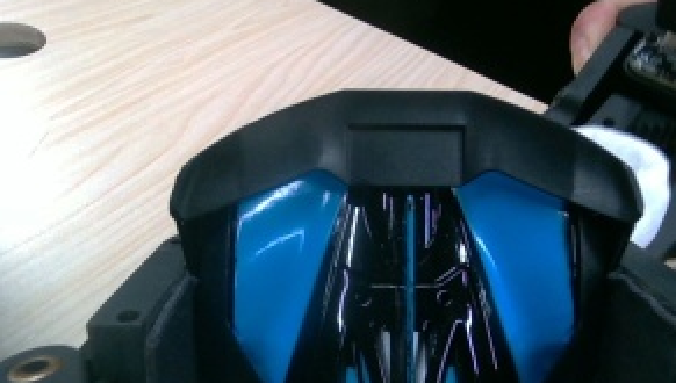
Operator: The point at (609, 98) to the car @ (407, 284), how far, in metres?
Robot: 0.119 m
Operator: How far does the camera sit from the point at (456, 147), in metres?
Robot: 0.069 m
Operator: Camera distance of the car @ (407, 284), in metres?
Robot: 0.071 m
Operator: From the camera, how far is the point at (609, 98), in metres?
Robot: 0.155 m
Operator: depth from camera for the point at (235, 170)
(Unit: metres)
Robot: 0.072 m
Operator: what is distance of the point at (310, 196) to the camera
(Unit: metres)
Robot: 0.073 m
